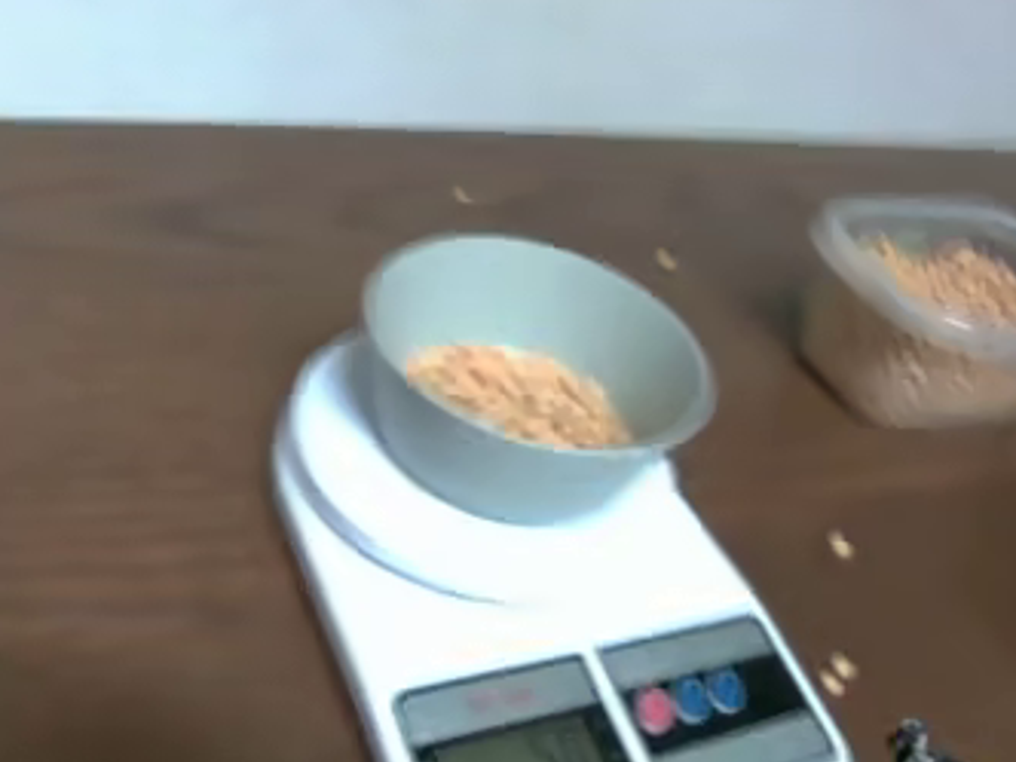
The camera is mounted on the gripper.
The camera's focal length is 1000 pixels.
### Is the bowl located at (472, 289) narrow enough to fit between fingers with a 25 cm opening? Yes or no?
yes

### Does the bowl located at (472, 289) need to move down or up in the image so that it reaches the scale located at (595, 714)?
down

